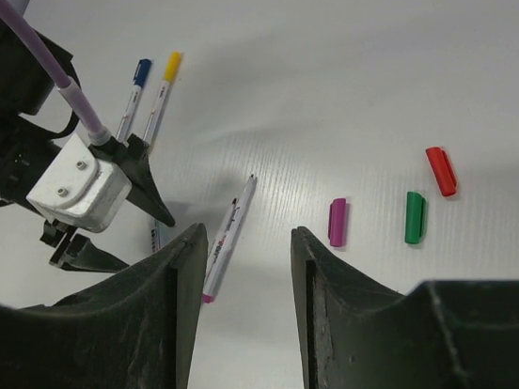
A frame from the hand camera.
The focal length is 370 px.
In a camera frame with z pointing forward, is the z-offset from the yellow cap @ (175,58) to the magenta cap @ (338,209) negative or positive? Negative.
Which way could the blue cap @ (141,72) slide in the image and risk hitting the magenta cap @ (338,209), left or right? Right.
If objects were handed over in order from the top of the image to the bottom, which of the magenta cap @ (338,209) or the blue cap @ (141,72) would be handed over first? The blue cap.
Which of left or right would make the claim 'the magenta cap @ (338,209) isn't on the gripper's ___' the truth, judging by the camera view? Left.
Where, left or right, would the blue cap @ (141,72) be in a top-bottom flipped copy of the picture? Left.
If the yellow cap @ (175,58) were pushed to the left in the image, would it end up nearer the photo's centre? No.
